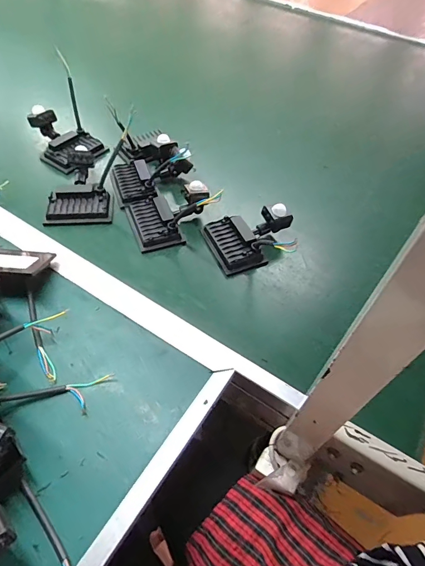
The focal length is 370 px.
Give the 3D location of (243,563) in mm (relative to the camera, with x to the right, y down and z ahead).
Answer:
(36, 325, 419)

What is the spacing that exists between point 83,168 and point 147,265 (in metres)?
0.235

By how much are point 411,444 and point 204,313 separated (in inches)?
12.07

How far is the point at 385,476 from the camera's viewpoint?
0.411 metres

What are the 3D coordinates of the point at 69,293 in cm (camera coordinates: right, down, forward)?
(-19.9, 1.4, 51.1)

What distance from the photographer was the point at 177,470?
20.82 inches

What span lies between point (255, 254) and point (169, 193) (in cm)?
21.0

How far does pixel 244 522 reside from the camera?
43.6 cm

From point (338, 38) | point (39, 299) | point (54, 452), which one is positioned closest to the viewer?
point (54, 452)

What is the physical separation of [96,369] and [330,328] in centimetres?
31.6

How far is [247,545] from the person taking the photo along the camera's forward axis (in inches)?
16.68

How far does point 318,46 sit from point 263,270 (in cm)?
121.5

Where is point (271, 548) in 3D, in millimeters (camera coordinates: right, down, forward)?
(68, 308, 419)

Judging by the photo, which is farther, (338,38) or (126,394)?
(338,38)

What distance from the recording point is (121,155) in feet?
2.305

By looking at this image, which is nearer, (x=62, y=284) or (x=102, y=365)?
(x=102, y=365)

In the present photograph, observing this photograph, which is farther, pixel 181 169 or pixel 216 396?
pixel 181 169

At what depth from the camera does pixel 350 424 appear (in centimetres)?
42.3

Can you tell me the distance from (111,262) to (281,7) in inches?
53.08

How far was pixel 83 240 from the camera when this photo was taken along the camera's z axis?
0.580m

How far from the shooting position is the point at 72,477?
0.372 m

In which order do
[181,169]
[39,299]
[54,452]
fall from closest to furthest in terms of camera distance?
[54,452] < [39,299] < [181,169]

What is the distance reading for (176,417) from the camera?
414 mm
